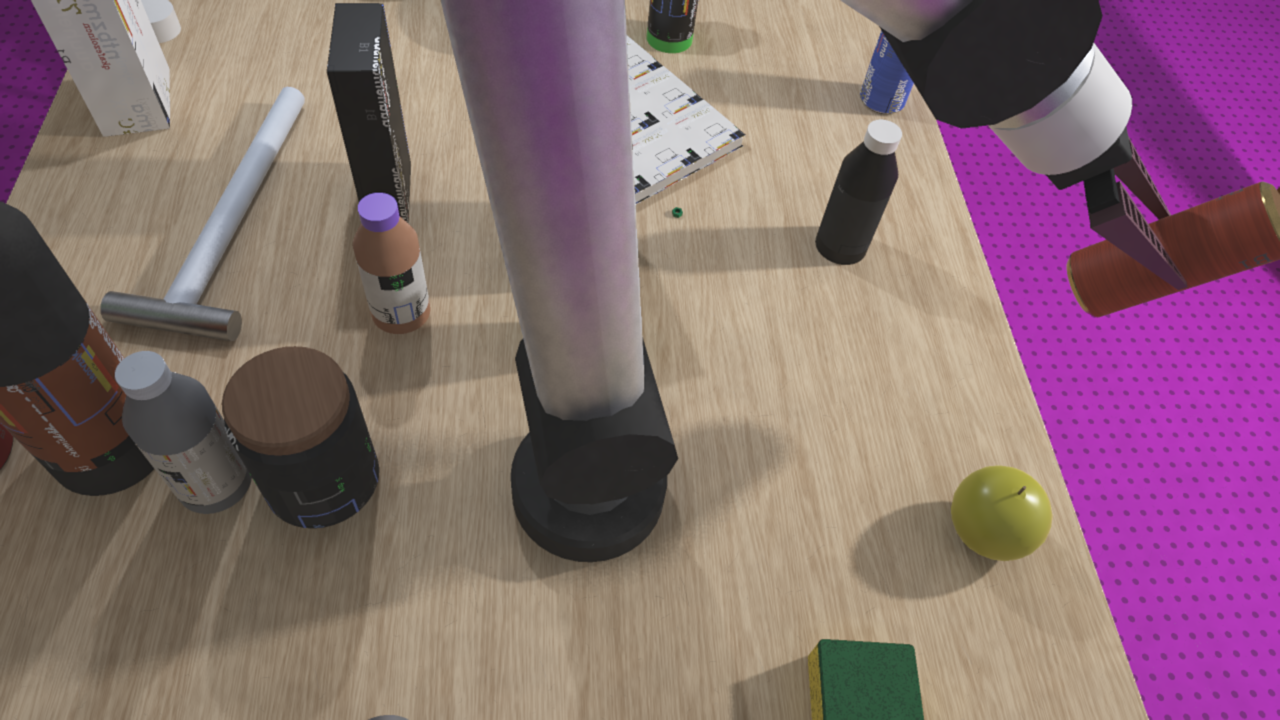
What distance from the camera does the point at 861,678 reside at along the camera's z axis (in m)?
0.63

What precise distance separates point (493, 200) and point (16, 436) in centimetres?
43.9

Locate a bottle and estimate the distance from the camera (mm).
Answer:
(390, 266), 738 mm

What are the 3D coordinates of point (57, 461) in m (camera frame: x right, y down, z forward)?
(-0.420, 0.073, 0.658)

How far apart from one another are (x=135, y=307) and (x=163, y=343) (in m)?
0.04

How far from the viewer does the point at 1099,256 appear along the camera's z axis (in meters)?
0.66

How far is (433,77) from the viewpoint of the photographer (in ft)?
3.32

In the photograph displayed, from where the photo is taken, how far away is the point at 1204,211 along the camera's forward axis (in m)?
0.62

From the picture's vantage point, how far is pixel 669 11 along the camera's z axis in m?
1.02

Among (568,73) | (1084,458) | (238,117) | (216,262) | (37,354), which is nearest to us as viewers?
(568,73)

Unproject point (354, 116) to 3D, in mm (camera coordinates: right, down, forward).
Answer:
(-239, -204, 764)

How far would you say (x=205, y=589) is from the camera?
0.67m

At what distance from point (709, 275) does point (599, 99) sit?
0.52 metres

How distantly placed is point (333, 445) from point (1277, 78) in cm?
272.7

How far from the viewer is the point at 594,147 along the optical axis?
0.39 meters

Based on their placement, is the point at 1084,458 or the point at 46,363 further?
the point at 1084,458

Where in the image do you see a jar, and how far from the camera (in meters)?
(301, 436), 0.604 meters

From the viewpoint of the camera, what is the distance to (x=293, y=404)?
0.62 metres

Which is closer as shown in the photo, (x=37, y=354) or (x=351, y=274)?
(x=37, y=354)
